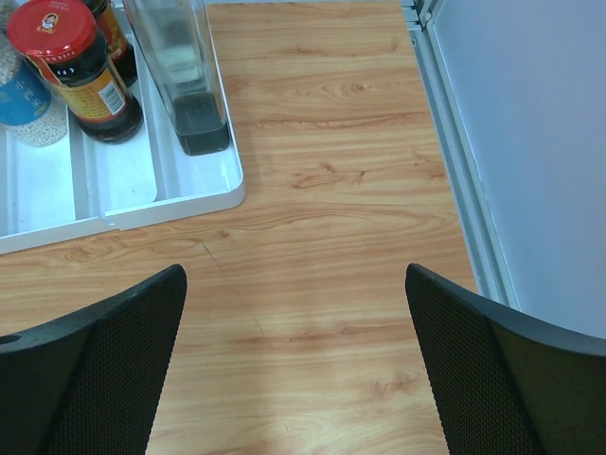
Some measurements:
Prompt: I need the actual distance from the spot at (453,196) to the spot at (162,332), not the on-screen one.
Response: It comes to 38.2 centimeters.

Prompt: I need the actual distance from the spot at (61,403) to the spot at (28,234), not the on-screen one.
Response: It comes to 33.8 centimeters.

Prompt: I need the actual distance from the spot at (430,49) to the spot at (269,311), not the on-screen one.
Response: It comes to 44.5 centimeters.

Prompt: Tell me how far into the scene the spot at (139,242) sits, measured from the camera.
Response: I'd say 37.9 centimeters.

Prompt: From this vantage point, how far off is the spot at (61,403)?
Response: Close to 7.1 centimeters.

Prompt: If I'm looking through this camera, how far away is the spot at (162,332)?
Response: Maybe 12.3 centimeters.

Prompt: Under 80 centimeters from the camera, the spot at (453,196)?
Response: yep

